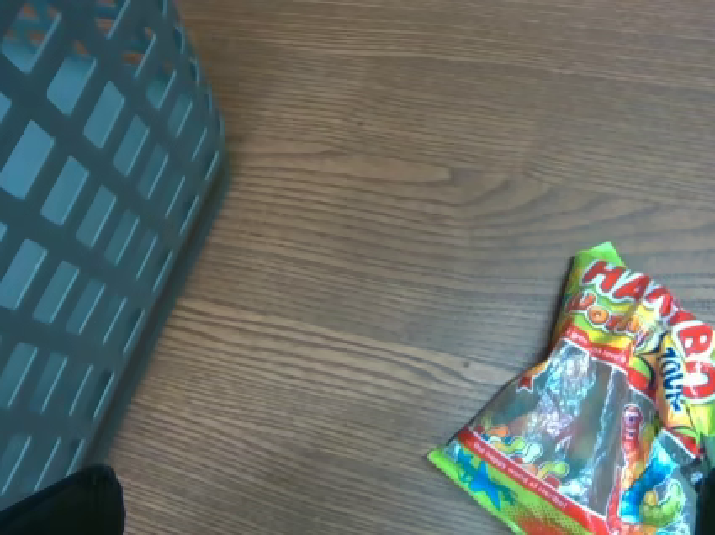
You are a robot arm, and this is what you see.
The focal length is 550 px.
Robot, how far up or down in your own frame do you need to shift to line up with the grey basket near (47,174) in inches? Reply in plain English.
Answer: Looks like 1.0 in up.
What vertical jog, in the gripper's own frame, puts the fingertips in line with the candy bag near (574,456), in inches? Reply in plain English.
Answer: Shift 4.4 in down.
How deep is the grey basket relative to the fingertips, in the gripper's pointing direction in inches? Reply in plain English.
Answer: Something like 5.3 in.
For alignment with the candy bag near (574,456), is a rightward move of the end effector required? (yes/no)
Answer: Yes.
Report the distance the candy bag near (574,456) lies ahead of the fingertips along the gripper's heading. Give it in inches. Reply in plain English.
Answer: Approximately 5.4 in.
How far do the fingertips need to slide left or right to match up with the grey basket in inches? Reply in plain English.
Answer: For the grey basket: 5.3 in to the left.
